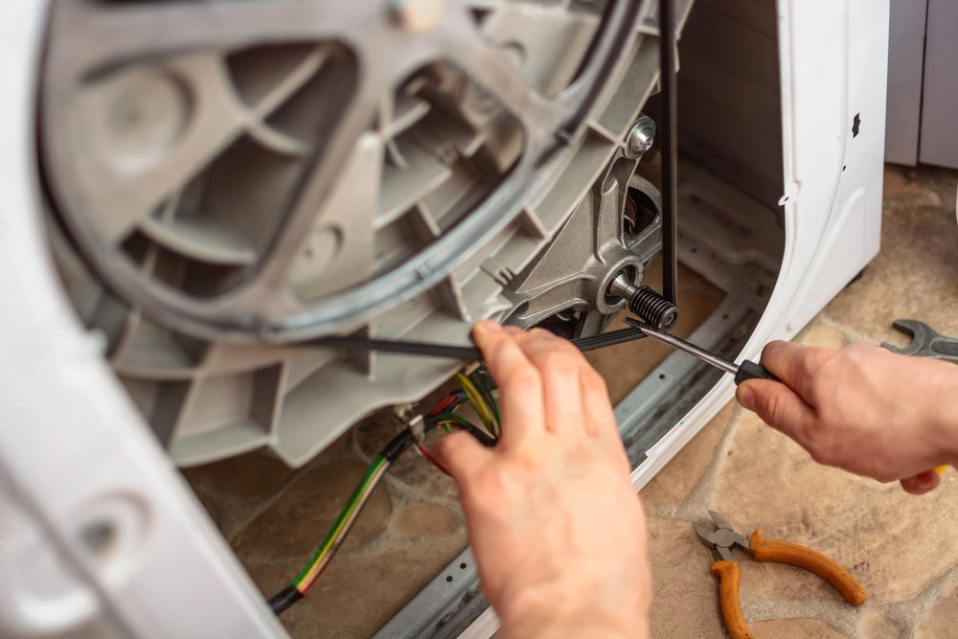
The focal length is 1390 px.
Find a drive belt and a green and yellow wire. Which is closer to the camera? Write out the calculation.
Drive belt: at (457, 348), depth ≈ 86.1 cm
Green and yellow wire: at (341, 526), depth ≈ 95.4 cm
Depths: 86.1 < 95.4
Closer: drive belt
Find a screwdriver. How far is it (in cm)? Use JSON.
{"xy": [707, 355], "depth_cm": 99.4}
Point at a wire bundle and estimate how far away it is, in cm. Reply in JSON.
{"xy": [382, 467], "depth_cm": 96.3}
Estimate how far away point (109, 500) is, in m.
0.70
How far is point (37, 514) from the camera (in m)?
0.69
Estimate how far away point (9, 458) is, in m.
0.68
